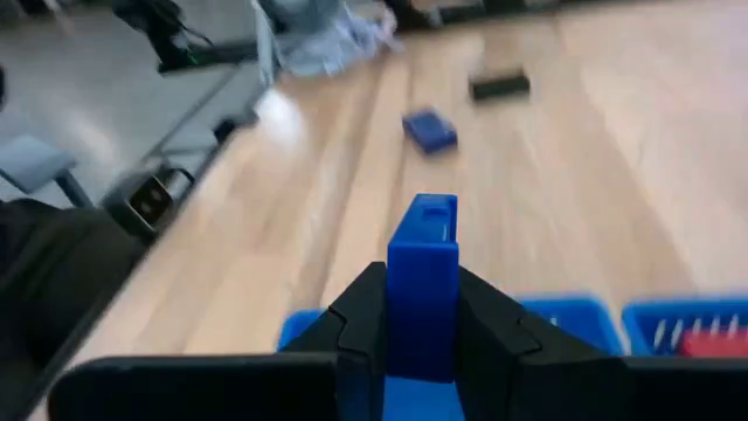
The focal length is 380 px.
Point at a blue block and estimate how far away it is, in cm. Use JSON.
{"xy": [429, 129], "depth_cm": 37.7}
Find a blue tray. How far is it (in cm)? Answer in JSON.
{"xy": [658, 321], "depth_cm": 16.1}
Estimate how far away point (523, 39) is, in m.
0.529
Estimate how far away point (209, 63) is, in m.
0.728
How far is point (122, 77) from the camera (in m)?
3.684
